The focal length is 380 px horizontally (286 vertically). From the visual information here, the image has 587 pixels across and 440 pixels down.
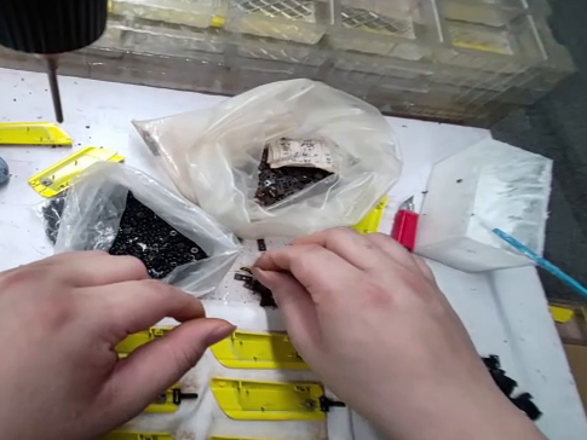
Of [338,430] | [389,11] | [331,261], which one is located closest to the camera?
[331,261]

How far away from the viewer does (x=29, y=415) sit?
0.337ft

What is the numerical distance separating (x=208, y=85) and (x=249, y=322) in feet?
0.948

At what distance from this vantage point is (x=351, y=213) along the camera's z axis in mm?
324

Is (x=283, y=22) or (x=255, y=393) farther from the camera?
(x=283, y=22)

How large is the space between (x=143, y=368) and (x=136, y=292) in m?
0.043

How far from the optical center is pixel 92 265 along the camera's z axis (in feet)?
0.474

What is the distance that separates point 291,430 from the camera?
0.254 metres

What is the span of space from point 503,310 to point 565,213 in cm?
177.1

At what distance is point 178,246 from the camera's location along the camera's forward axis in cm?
26.8

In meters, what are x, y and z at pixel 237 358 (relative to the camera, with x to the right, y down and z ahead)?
(-0.034, 0.124, 0.256)

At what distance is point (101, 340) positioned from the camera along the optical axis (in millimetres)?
120

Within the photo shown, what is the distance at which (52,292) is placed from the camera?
0.118m

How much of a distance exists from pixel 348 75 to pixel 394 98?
0.201 feet

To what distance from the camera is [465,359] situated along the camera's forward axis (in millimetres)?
226

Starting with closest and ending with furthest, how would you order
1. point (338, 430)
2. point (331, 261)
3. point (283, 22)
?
point (331, 261), point (338, 430), point (283, 22)

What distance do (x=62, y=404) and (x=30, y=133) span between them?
0.868ft

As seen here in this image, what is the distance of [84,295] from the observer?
4.83 inches

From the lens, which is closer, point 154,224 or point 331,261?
point 331,261

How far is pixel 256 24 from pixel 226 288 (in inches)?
10.92

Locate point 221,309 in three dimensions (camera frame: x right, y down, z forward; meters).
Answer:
(-0.047, 0.084, 0.268)

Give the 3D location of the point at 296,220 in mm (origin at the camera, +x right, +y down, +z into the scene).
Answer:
(1, 0, 289)

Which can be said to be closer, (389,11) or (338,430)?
(338,430)
